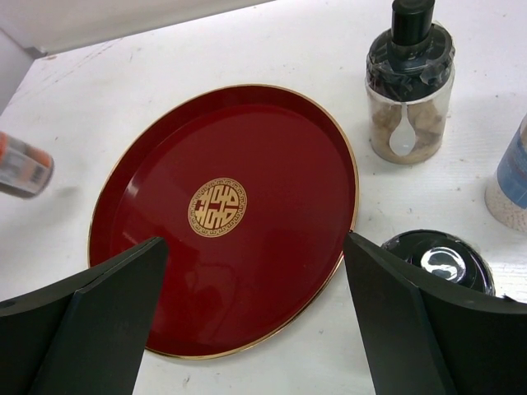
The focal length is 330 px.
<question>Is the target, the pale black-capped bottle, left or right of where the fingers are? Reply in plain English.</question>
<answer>Looks like right.</answer>
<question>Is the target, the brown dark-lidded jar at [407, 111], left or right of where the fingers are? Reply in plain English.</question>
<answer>Looks like right.</answer>
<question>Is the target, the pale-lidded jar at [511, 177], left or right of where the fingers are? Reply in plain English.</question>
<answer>Looks like right.</answer>
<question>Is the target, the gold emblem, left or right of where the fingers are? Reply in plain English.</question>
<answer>Looks like left.</answer>
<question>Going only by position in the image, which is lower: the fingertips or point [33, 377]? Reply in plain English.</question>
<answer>In the image, point [33, 377] appears lower than the fingertips.</answer>
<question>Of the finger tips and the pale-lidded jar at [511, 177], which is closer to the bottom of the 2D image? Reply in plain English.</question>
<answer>The finger tips are nearer the bottom of the 2D image than the pale-lidded jar at [511, 177].</answer>
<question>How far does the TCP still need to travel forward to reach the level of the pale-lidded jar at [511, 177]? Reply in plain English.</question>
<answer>Approx. 6.6 centimetres.</answer>
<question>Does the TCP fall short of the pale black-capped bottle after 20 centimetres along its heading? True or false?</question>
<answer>false</answer>
